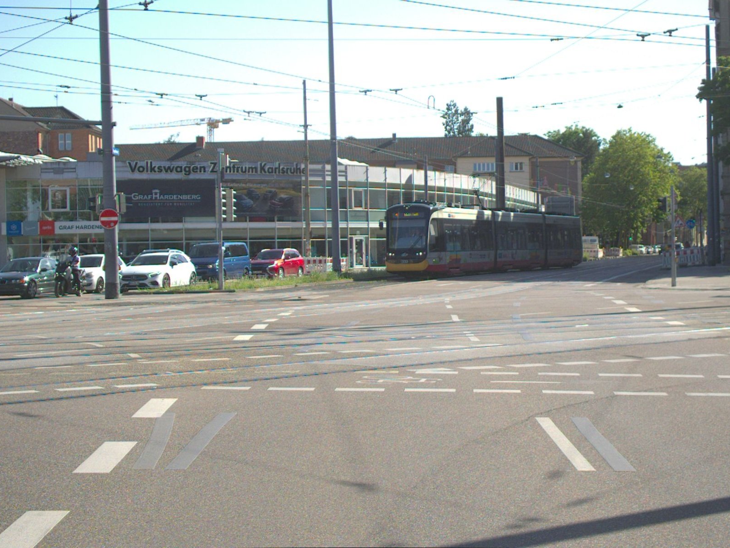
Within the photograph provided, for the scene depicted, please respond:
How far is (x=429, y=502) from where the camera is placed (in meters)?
9.71

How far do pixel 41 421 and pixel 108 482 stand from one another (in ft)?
10.8

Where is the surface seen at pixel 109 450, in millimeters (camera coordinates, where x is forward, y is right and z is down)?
(11905, -1945, 1331)

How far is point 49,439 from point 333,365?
7.29 metres

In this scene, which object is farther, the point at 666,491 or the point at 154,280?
the point at 154,280

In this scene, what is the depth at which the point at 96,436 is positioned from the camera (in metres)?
12.6

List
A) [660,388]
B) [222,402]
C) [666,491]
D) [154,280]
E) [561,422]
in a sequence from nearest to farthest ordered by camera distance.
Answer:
[666,491]
[561,422]
[222,402]
[660,388]
[154,280]

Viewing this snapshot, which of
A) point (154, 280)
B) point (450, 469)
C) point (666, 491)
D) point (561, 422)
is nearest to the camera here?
point (666, 491)

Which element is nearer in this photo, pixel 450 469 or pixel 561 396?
pixel 450 469

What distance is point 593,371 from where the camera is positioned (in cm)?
1829

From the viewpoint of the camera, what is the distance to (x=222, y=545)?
329 inches

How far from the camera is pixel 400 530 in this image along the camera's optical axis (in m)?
8.79

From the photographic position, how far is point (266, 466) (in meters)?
11.1

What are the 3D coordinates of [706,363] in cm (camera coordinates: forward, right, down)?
(1939, 424, 110)

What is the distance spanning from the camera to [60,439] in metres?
12.4

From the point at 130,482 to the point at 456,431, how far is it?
3484mm

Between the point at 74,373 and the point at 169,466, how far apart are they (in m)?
7.60

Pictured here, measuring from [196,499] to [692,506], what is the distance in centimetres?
307

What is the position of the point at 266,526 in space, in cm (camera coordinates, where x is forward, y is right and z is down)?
(883, -56, 142)

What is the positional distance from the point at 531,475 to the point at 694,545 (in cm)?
256

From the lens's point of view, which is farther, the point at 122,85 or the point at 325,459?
the point at 122,85

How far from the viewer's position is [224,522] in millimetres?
9010

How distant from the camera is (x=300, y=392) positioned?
15.9 metres
